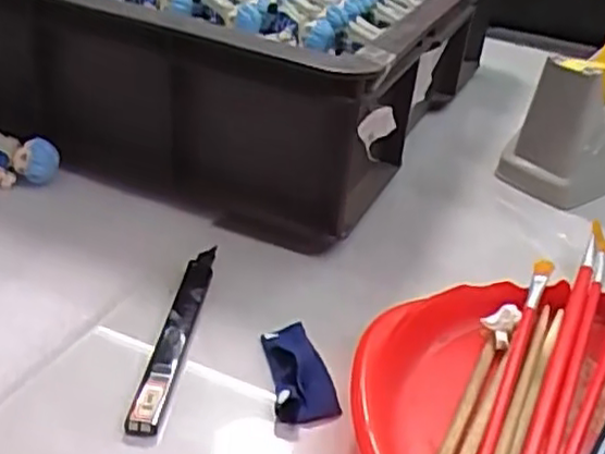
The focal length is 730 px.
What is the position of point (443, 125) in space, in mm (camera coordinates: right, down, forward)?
(131, -94, 675)

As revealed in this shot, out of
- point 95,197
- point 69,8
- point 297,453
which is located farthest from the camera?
point 95,197

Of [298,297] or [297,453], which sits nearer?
[297,453]

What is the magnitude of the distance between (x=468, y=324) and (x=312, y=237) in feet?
0.367

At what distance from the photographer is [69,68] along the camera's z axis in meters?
0.471

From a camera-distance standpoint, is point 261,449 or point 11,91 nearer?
point 261,449

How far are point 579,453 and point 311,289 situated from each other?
171 millimetres

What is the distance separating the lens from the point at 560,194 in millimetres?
541

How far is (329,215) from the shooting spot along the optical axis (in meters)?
0.452

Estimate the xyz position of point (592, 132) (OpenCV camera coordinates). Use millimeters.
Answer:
(214, -70, 533)

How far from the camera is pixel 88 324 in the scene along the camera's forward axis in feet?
1.277

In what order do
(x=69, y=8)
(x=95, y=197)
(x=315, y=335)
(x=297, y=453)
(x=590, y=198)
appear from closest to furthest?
(x=297, y=453) < (x=315, y=335) < (x=69, y=8) < (x=95, y=197) < (x=590, y=198)

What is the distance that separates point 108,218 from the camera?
1.572ft

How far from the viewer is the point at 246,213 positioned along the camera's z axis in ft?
1.562

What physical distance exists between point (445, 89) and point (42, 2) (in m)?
0.366

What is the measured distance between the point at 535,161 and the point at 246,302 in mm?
267

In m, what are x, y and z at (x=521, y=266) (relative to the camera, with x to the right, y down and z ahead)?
(0.151, 0.027, 0.501)

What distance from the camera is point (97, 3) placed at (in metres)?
0.455

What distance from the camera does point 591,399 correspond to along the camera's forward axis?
1.182ft

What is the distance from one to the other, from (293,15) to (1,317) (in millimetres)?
341

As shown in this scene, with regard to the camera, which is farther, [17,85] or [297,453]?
[17,85]

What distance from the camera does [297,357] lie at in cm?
36.8
